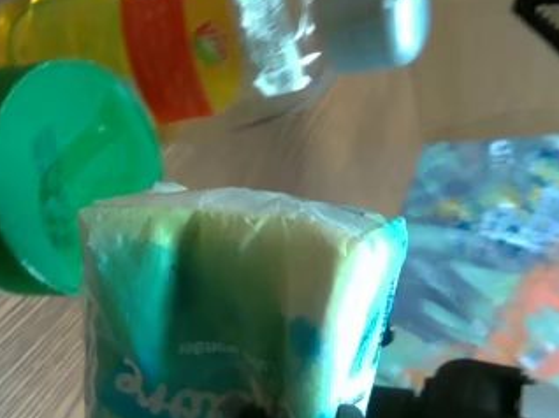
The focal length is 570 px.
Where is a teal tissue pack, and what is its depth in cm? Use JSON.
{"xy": [239, 276], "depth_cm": 9.0}
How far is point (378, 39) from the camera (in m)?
0.162
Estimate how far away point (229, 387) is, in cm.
9.4
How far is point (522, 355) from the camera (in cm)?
113.3
